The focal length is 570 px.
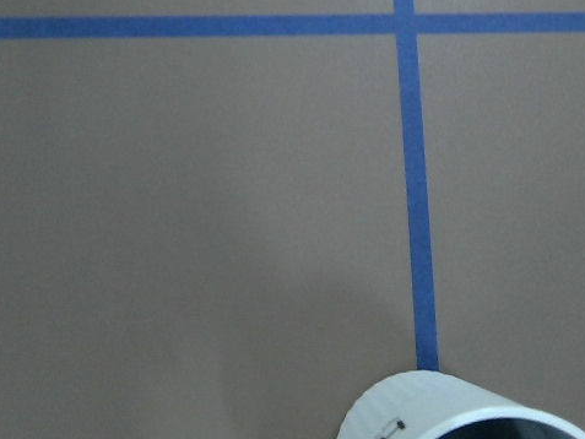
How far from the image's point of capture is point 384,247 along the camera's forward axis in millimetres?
254

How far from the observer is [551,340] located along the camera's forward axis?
0.824 feet

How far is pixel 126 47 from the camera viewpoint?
261mm

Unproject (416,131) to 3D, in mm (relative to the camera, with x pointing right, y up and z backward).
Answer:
(58, 41, -261)

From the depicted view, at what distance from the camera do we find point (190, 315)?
0.817 ft

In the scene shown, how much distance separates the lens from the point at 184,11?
0.866 feet

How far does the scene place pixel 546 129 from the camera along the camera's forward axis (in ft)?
0.860

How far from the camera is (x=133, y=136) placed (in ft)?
0.844

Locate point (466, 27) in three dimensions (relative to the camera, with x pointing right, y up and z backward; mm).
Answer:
(83, 92, -267)

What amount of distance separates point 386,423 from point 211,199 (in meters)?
0.123

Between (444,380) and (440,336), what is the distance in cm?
3.7

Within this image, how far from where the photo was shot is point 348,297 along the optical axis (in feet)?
0.825

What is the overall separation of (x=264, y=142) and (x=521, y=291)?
0.445ft

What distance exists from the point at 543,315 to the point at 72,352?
0.208 m

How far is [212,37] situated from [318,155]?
0.073 meters

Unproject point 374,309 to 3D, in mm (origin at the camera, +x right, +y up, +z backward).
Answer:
(37, -40, -251)

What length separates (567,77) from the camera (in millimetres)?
265
